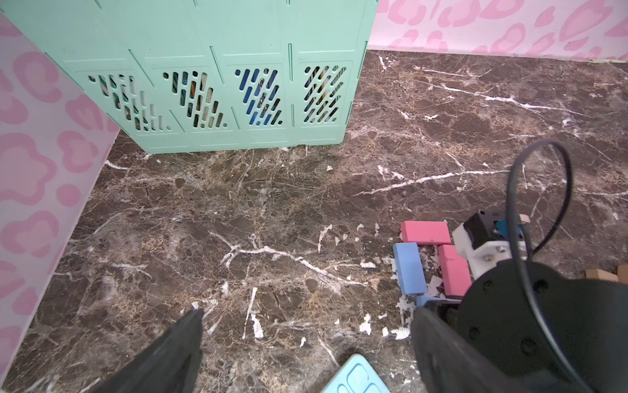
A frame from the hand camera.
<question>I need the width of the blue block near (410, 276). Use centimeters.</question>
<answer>3.4 cm</answer>
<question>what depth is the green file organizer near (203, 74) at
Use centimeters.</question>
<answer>25.3 cm</answer>
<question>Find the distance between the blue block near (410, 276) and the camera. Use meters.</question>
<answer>0.282 m</answer>
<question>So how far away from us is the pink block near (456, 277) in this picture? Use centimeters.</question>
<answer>28.2 cm</answer>
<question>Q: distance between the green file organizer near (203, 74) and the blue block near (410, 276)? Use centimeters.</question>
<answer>34.1 cm</answer>
